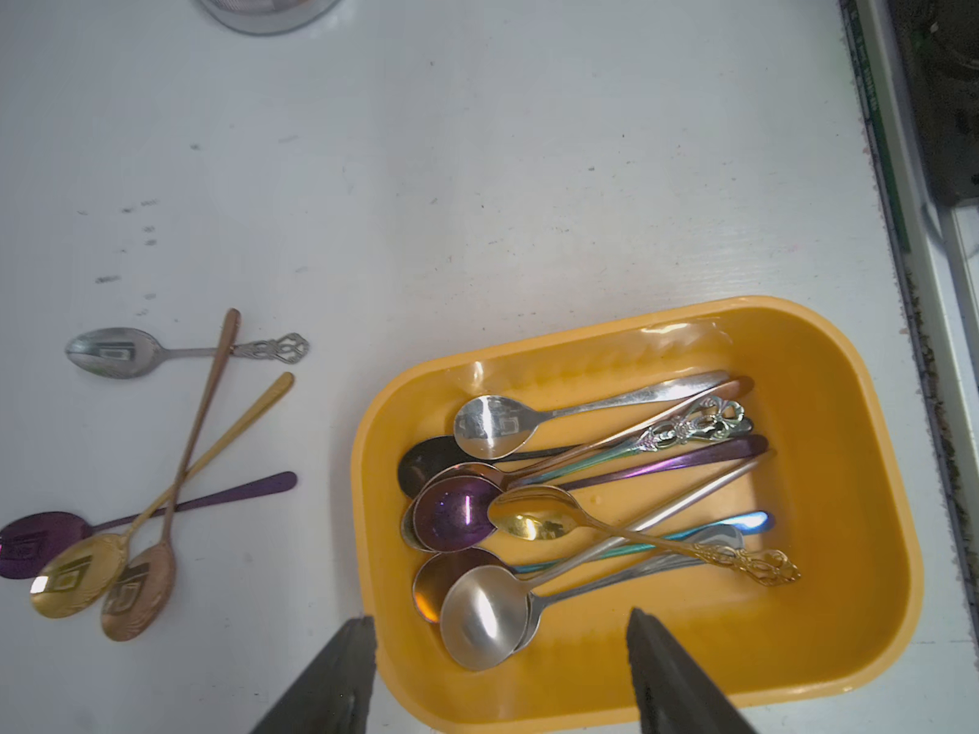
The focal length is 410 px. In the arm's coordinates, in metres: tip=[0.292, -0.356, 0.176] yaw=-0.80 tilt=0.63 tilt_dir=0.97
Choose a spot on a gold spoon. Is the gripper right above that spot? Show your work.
Gold spoon: pixel (537, 524)
Where the gripper would land: (507, 522)
Offset right in the image ≈ 0.017 m
Offset up in the image ≈ -0.001 m
Image right, in the arm's axes = (cos(yaw), sin(yaw)) = (cos(-0.80), sin(-0.80)) = (0.697, -0.717)
Image up, in the arm's axes = (-sin(yaw), cos(yaw)) = (0.717, 0.697)
Move = offset right × image right + offset up × image up = 0.017 × (0.697, -0.717) + (-0.001) × (0.717, 0.697) = (0.011, -0.013) m
Target = tip + move = (0.292, -0.356) + (0.011, -0.013) = (0.303, -0.369) m
Distance to move = √(0.011² + (-0.013)²) = 0.017 m
Lined up (within 0.02 m)? 0.017 < 0.02, so yes
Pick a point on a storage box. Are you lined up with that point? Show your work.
Storage box: pixel (850, 355)
Where the gripper would land: (507, 522)
Offset right in the image ≈ 0.155 m
Offset up in the image ≈ 0.075 m
Image right, in the arm's axes = (cos(yaw), sin(yaw)) = (cos(-0.80), sin(-0.80)) = (0.697, -0.717)
Image up, in the arm's axes = (-sin(yaw), cos(yaw)) = (0.717, 0.697)
Move = offset right × image right + offset up × image up = 0.155 × (0.697, -0.717) + 0.075 × (0.717, 0.697) = (0.162, -0.059) m
Target = tip + move = (0.292, -0.356) + (0.162, -0.059) = (0.454, -0.415) m
Distance to move = √(0.162² + (-0.059)²) = 0.172 m
Lined up (within 0.02 m)? 0.172 ≥ 0.02, so no
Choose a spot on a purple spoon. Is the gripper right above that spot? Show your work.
Purple spoon: pixel (32, 544)
Where the gripper would land: (507, 522)
Offset right in the image ≈ -0.325 m
Offset up in the image ≈ -0.019 m
Image right, in the arm's axes = (cos(yaw), sin(yaw)) = (cos(-0.80), sin(-0.80)) = (0.697, -0.717)
Image up, in the arm's axes = (-sin(yaw), cos(yaw)) = (0.717, 0.697)
Move = offset right × image right + offset up × image up = -0.325 × (0.697, -0.717) + (-0.019) × (0.717, 0.697) = (-0.240, 0.220) m
Target = tip + move = (0.292, -0.356) + (-0.240, 0.220) = (0.052, -0.136) m
Distance to move = √((-0.240)² + 0.220²) = 0.326 m
Lined up (within 0.02 m)? 0.326 ≥ 0.02, so no
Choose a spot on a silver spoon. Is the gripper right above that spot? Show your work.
Silver spoon: pixel (111, 350)
Where the gripper would land: (507, 522)
Offset right in the image ≈ -0.281 m
Offset up in the image ≈ 0.106 m
Image right, in the arm's axes = (cos(yaw), sin(yaw)) = (cos(-0.80), sin(-0.80)) = (0.697, -0.717)
Image up, in the arm's axes = (-sin(yaw), cos(yaw)) = (0.717, 0.697)
Move = offset right × image right + offset up × image up = -0.281 × (0.697, -0.717) + 0.106 × (0.717, 0.697) = (-0.120, 0.275) m
Target = tip + move = (0.292, -0.356) + (-0.120, 0.275) = (0.172, -0.081) m
Distance to move = √((-0.120)² + 0.275²) = 0.300 m
Lined up (within 0.02 m)? 0.300 ≥ 0.02, so no
